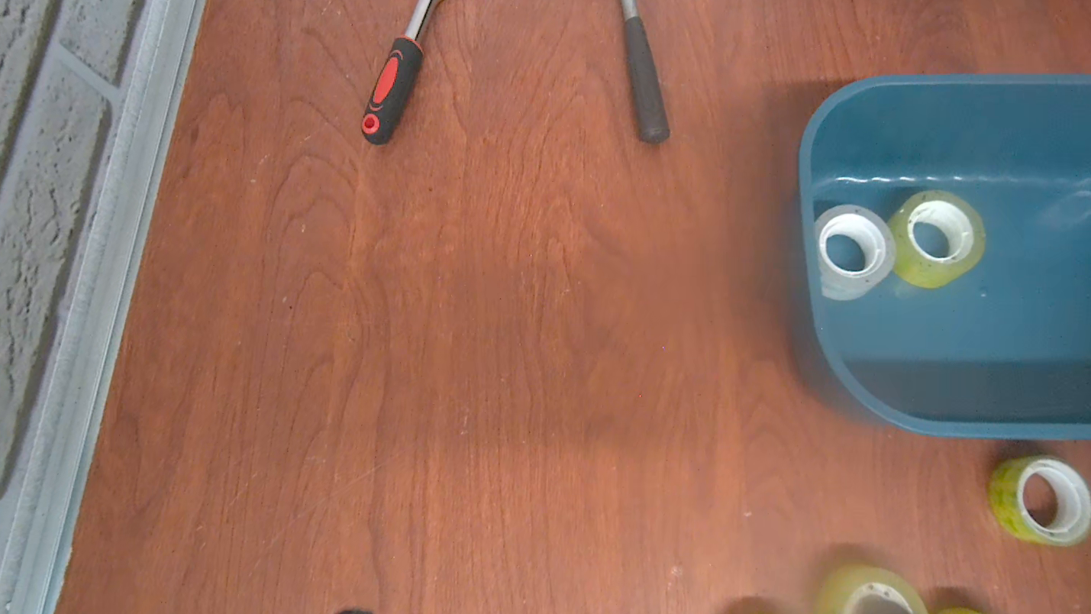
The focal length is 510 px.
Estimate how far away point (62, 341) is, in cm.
33.4
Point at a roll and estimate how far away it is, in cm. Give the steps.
Pixel: (931, 208)
Edges: (894, 243), (984, 234)
Size in pixels = √((984 - 894)² + (243 - 234)²) = 90 px
Actual size ≈ 4.8 cm
Distance = focal length · actual size / size in pixels = 510 · 4.8 / 90 = 27.2 cm
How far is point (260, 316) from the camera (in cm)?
29.9
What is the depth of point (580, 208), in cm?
31.3
